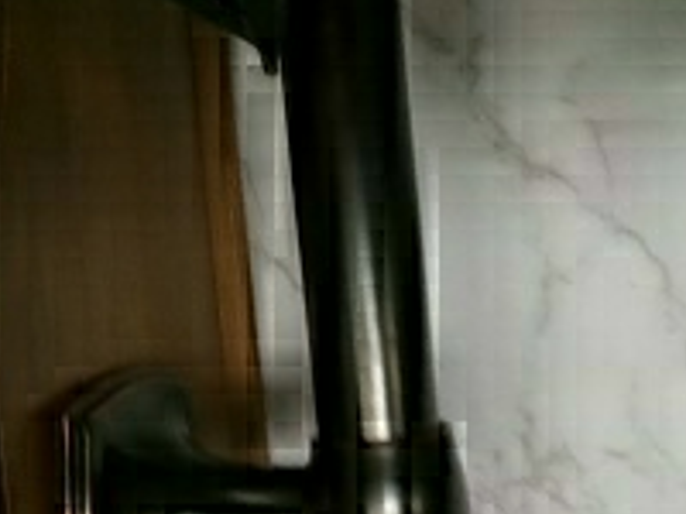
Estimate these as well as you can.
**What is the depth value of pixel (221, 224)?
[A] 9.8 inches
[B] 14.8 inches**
A

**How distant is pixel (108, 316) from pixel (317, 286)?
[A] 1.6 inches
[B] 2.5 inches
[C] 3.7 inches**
A

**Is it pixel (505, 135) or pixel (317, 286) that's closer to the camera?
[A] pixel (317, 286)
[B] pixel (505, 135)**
A

